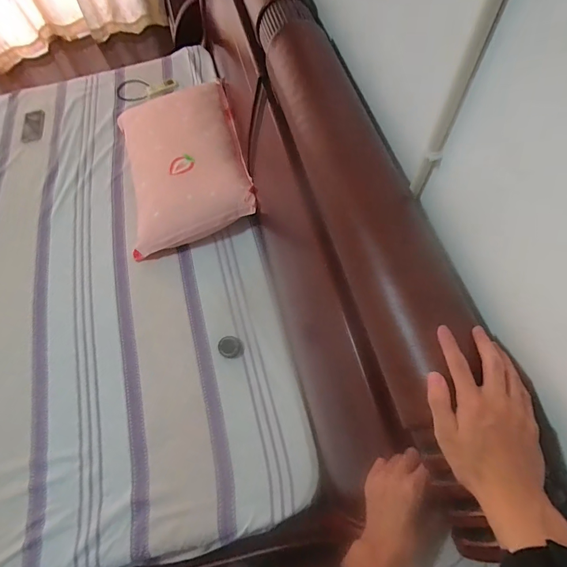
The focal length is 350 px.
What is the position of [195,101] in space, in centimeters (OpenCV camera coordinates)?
(-30.2, -62.7, 120.7)

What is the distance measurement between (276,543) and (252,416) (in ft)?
0.986

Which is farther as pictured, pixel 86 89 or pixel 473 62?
pixel 86 89

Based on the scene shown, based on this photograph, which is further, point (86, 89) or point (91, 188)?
point (86, 89)

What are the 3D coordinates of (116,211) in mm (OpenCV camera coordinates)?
(-551, -237, 1160)

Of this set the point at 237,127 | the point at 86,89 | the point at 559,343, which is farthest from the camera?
the point at 86,89

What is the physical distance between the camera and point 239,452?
874 millimetres

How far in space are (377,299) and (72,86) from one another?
1.594 metres

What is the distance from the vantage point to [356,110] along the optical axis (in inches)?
21.79

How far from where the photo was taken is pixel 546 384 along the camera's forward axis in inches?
16.04

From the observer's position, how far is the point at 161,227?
1027 millimetres

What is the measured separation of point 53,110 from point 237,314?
1.143 m

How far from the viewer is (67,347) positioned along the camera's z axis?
0.984m

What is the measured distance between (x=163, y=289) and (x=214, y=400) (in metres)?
0.362

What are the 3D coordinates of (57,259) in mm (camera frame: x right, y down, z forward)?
(-695, -75, 1082)

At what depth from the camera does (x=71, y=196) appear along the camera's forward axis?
3.912 feet

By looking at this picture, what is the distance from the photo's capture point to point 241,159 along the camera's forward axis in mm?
1083

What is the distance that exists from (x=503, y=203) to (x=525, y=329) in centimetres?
15.7

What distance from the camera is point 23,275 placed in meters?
1.158

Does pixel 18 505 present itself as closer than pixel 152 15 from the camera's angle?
Yes

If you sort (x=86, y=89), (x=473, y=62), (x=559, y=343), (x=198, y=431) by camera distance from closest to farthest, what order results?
(x=473, y=62) < (x=559, y=343) < (x=198, y=431) < (x=86, y=89)

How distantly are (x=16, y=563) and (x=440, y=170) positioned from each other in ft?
3.773

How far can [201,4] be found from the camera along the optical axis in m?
1.336
